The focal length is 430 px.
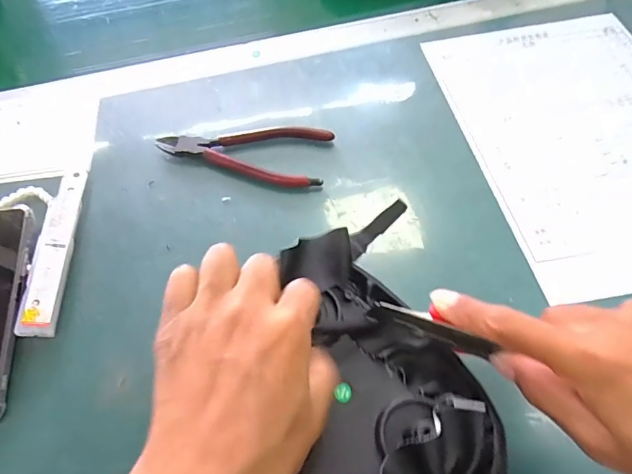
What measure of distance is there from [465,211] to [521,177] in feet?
0.202

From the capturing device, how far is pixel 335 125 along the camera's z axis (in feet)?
1.348

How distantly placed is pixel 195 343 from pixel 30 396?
19.8 cm

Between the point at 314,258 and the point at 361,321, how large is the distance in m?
0.051

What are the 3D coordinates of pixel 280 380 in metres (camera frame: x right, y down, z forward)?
(-0.015, 0.058, 0.174)

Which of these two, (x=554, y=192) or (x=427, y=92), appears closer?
(x=554, y=192)

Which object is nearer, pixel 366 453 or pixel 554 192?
pixel 366 453

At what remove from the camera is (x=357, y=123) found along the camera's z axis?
41.3 centimetres

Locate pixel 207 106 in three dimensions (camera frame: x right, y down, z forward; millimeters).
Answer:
(-110, -131, 424)

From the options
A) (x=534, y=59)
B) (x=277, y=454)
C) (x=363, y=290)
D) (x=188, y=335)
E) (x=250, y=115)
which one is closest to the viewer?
(x=277, y=454)

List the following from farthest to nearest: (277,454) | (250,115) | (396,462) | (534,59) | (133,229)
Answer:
(534,59)
(250,115)
(133,229)
(396,462)
(277,454)

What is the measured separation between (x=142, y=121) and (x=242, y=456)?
1.159 feet

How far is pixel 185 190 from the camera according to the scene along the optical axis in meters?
0.373

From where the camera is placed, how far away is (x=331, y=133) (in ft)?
1.302

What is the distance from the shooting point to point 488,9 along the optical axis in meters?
0.503

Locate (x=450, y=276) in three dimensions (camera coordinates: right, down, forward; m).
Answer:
(0.101, 0.030, 0.343)

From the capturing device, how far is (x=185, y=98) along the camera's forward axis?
1.422 feet

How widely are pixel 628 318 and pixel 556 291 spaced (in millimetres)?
148

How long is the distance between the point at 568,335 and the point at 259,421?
13.5cm

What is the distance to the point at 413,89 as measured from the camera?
1.409 ft

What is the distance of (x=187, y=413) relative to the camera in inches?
6.65

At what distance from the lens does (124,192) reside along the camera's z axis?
1.219 feet
